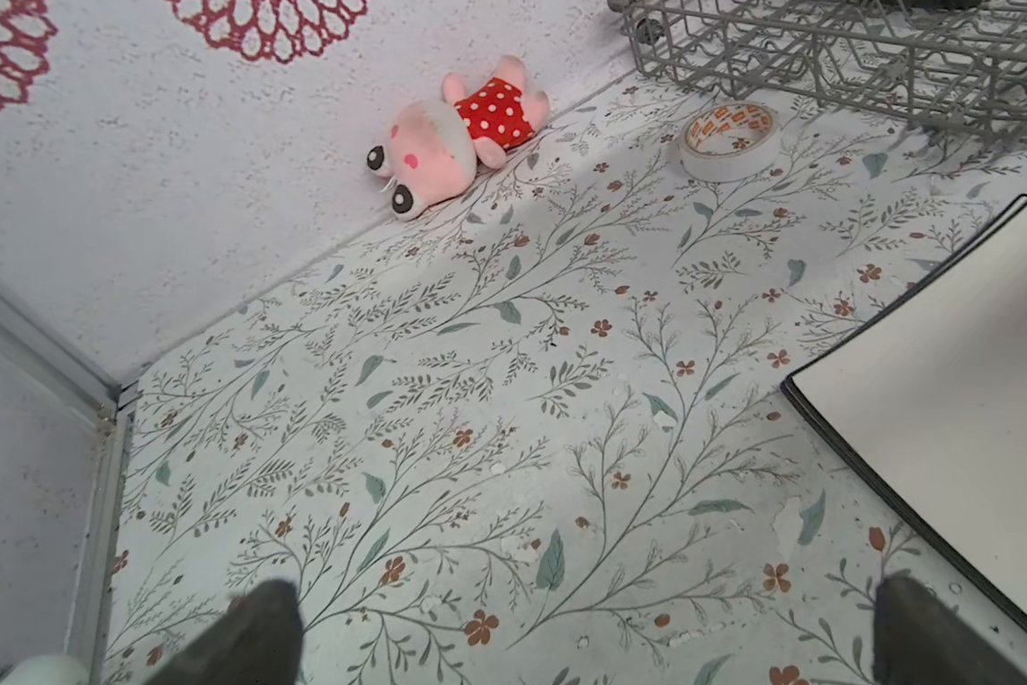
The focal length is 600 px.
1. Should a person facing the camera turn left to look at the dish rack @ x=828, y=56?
yes
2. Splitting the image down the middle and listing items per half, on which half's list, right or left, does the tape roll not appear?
left
